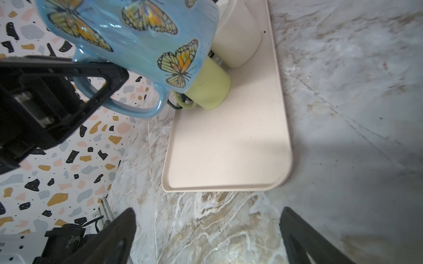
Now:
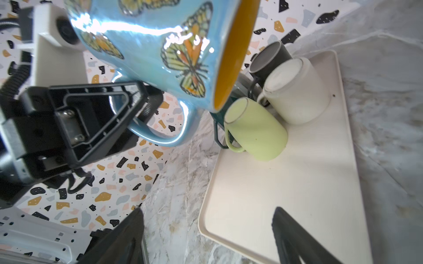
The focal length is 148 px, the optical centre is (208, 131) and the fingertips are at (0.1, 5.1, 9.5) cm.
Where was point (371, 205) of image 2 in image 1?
[292, 111]
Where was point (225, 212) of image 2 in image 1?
[185, 165]
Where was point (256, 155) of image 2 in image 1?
[207, 105]
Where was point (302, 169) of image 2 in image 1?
[244, 103]
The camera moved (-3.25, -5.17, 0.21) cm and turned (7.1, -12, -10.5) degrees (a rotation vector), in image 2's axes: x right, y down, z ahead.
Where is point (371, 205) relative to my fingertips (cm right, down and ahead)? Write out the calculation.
In image 1: (292, 111)
Lens distortion: small, but non-square pixels can throw off triangulation
Depth by eye: about 15.6 cm
Right of the camera: about 17.3 cm
Down from the camera: about 7.3 cm
From the fingertips = (right, down, depth) - fingertips = (17.3, 7.3, 15.6) - (0.1, 5.1, 9.5) = (17.2, 2.2, 6.1) cm
Between the fingers? no
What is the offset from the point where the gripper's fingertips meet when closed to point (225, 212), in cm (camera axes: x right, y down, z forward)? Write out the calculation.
In image 1: (185, 165)
Lens distortion: small, but non-square pixels can throw off triangulation
Depth by eye: about 29.5 cm
Right of the camera: about 3.3 cm
Down from the camera: about 15.2 cm
From the fingertips = (right, down, depth) - fingertips = (3.3, 15.2, 29.5) - (0.1, 5.1, 9.5) = (3.2, 10.1, 20.0) cm
Between the fingers? no
